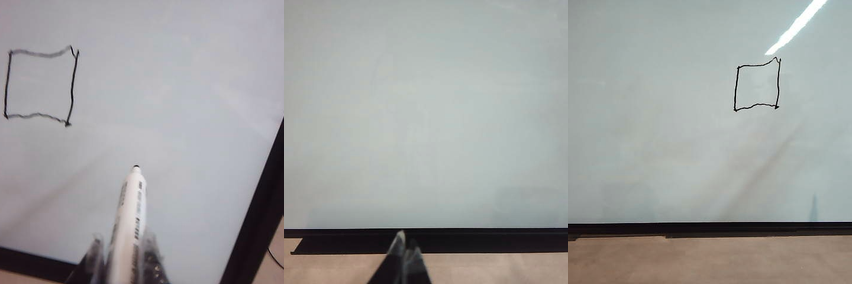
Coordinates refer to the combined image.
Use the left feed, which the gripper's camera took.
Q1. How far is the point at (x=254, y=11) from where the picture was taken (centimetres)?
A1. About 26.4 cm

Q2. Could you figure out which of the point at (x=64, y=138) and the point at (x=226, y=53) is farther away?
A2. The point at (x=64, y=138)

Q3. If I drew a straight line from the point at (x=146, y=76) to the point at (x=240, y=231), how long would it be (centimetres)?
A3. About 23.1 cm

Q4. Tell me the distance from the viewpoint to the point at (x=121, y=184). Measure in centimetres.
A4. About 34.6 cm

